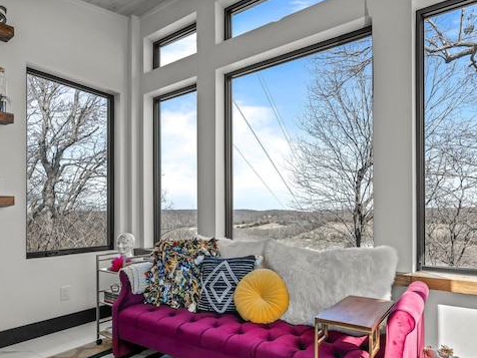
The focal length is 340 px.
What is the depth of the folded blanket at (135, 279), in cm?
259.0
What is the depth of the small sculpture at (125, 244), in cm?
321.5
